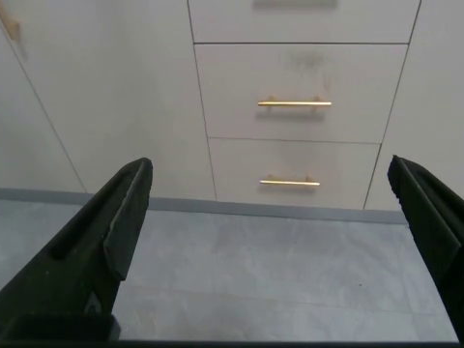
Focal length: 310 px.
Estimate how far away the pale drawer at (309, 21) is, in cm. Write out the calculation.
True size ≈ 39.2 cm
Edges: (191, 21), (414, 21)
Size in the image = 414 - 191 = 223 px
Distance from the camera = focal length * true size / size in the image = 310 * 39.2 / 223 = 54.5 cm
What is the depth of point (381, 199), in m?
0.79
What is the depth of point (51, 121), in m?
0.78
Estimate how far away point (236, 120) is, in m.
0.70
